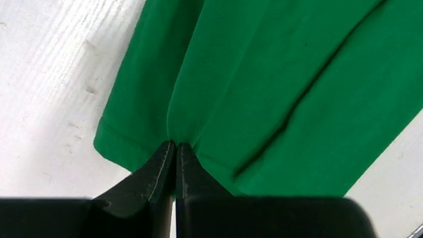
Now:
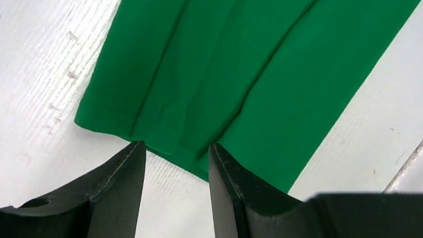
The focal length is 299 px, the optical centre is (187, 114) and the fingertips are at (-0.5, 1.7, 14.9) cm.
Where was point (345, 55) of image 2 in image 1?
[421, 60]
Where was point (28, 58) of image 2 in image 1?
[41, 73]
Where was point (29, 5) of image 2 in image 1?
[37, 11]
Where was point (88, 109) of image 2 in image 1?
[106, 132]
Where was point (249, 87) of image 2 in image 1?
[296, 99]
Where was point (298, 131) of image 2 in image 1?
[351, 147]
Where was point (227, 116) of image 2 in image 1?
[269, 132]
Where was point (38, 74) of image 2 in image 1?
[53, 90]
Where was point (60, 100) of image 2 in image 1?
[79, 117]
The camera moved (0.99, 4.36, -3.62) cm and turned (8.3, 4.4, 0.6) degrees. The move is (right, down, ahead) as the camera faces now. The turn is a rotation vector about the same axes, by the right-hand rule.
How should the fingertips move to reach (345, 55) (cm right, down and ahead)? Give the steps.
Same point in image 1: (421, 60)
Lens distortion: small
With the camera's turn undone = (421, 60) rotated by (-8.3, -4.4, -0.6) degrees = (383, 103)
Parallax in y = 103 - 55 = 48 px
Pixels from centre = 103 - 114 = -11 px
Depth = (focal length · move down - pixels from centre · move ahead) / parallax = (299 · 4.36 - (-11) · (-3.62)) / 48 = (1303.64 - 39.82) / 48 = 1263.82 / 48 = 26.3 cm
Right of the camera ≈ 14.1 cm
Down from the camera ≈ -5.3 cm
Offset = (right, down, depth) - fingertips = (14.1, -5.3, 26.3) - (-0.5, 1.7, 14.9) = (14.6, -7.0, 11.4) cm
If I closed now, would that point be between the fingertips? no
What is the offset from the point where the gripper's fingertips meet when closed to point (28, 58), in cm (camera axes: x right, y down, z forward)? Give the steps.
Same point in image 1: (41, 73)
Lens distortion: small
With the camera's turn undone = (41, 73) rotated by (-8.3, -4.4, -0.6) degrees = (13, 117)
Parallax in y = 117 - 58 = 59 px
Pixels from centre = 117 - 114 = 3 px
Depth = (focal length · move down - pixels from centre · move ahead) / parallax = (299 · 4.36 - 3 · (-3.62)) / 59 = (1303.64 - (-10.86)) / 59 = 1314.5 / 59 = 22.3 cm
Right of the camera ≈ -12.1 cm
Down from the camera ≈ -4.2 cm
Offset = (right, down, depth) - fingertips = (-12.1, -4.2, 22.3) - (-0.5, 1.7, 14.9) = (-11.6, -5.9, 7.4) cm
If I closed now, would that point be between the fingertips? no
